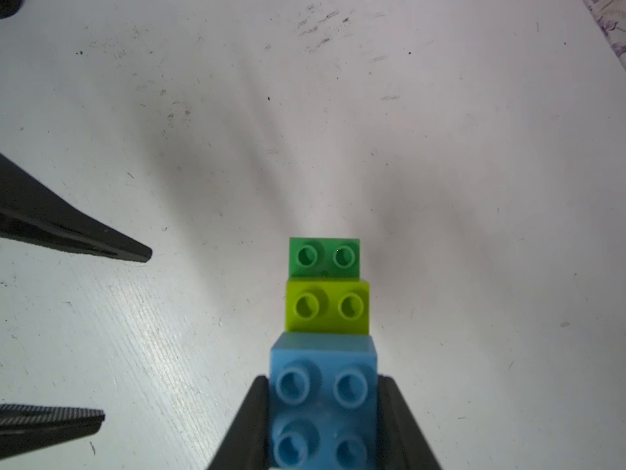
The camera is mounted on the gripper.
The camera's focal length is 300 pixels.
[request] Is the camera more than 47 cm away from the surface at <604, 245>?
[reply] no
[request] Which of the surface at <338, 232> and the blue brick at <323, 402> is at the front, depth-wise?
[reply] the blue brick at <323, 402>
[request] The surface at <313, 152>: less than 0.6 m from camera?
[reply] yes
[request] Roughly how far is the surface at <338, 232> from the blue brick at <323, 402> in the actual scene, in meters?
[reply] about 0.193 m
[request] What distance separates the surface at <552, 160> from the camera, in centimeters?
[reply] about 28.2 cm
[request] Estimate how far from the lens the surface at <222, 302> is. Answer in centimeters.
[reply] about 26.4 cm
